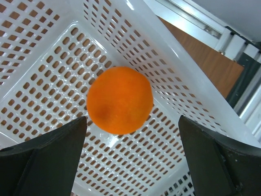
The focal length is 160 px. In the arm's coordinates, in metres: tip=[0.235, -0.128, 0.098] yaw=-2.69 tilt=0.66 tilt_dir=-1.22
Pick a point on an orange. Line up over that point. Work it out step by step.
Orange: at (119, 100)
Where the gripper would land: (131, 114)
Gap right in the image ≈ -0.011 m
Gap up in the image ≈ 0.014 m
Image right, in the arm's axes = (cos(yaw), sin(yaw)) = (cos(-2.69), sin(-2.69)) = (-0.900, -0.436)
Image up, in the arm's axes = (-sin(yaw), cos(yaw)) = (0.436, -0.900)
Move = gap right × image right + gap up × image up = -0.011 × (-0.900, -0.436) + 0.014 × (0.436, -0.900) = (0.016, -0.008) m
Target = tip + move = (0.235, -0.128) + (0.016, -0.008) = (0.251, -0.136) m
Length of the move = √(0.016² + (-0.008)²) = 0.018 m
Already lined up (within 0.02 m)? 0.018 < 0.02, so yes
